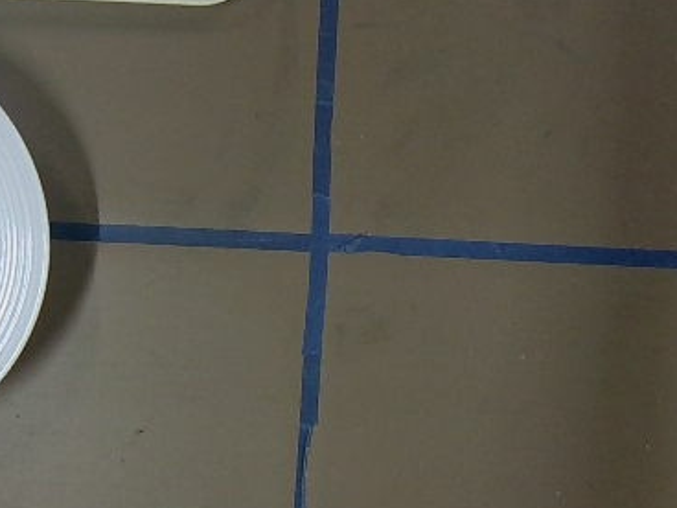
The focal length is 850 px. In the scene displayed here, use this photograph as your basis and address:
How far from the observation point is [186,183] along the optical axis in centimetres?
46.5

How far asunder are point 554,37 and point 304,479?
0.929 feet

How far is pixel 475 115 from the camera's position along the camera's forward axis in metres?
0.470

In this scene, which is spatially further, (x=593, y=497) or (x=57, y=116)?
(x=593, y=497)

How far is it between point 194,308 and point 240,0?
0.169m

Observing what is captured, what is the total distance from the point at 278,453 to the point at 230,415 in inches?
1.37

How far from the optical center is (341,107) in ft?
1.529

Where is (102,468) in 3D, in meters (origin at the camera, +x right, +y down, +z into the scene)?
(-0.132, 0.119, 0.474)

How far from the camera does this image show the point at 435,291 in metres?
0.476

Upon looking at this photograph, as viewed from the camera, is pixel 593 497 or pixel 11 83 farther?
pixel 593 497

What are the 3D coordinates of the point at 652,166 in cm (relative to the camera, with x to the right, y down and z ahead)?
(17.6, -4.9, 47.7)

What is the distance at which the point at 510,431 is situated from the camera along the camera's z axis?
0.484 metres

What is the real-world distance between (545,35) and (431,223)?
0.397 ft

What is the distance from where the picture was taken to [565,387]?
48.3 cm

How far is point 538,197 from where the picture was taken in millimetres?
475

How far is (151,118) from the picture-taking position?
1.514ft

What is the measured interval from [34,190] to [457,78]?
0.767ft

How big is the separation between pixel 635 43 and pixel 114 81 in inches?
11.30

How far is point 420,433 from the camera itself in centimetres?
48.1

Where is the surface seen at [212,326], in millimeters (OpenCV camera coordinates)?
(-70, 40, 471)
